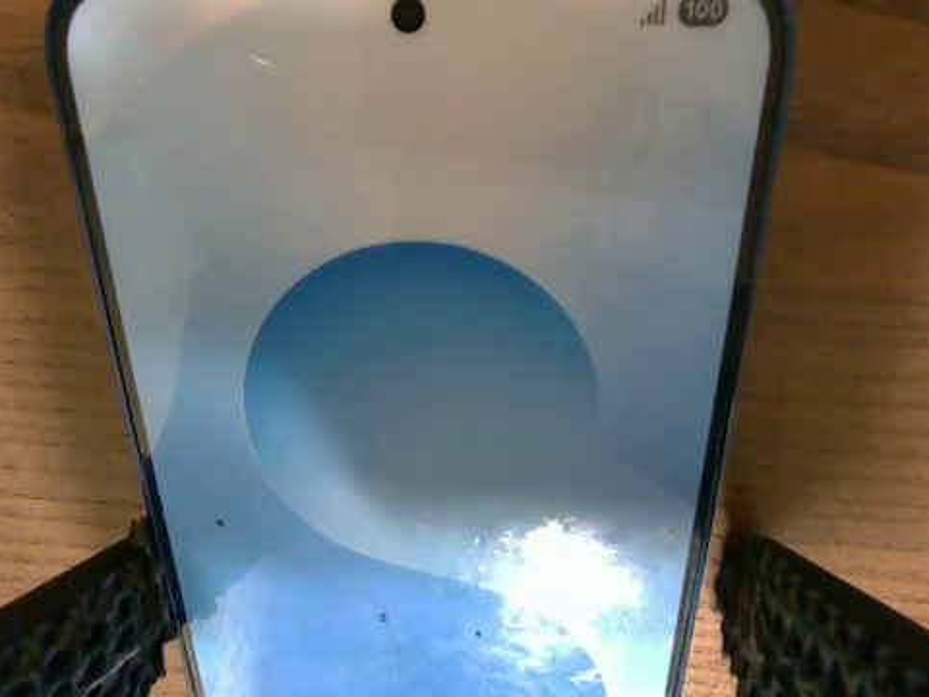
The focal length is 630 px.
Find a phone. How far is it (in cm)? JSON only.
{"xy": [422, 192], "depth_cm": 6.7}
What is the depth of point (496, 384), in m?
0.076
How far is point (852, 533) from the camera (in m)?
0.092
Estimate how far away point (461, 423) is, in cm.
7.9
